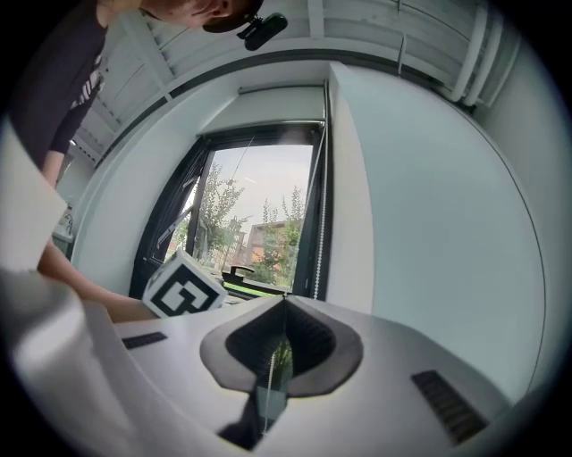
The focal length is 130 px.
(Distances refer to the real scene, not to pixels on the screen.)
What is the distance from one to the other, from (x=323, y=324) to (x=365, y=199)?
12.1 cm

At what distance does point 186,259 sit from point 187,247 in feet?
2.41

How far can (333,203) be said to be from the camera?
14.57 inches

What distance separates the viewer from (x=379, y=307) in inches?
3.13

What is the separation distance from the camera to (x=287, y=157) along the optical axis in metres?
0.64

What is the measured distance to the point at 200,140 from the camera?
2.130 feet

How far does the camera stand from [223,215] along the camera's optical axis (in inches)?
25.58

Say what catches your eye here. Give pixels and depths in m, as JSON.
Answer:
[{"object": "rolled-up white blind", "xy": [273, 112], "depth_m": 0.615}]

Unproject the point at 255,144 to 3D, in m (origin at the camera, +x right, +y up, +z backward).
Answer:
(-0.183, 0.475, -0.665)

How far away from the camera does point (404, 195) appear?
0.11m

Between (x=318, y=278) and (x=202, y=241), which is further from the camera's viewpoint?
(x=202, y=241)

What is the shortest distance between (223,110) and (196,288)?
1.16 metres

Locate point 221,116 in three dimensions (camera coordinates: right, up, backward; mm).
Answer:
(-442, 750, -682)

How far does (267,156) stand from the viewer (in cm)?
66.4

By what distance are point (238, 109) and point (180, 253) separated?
1.04m

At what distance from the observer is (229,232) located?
62.8 cm
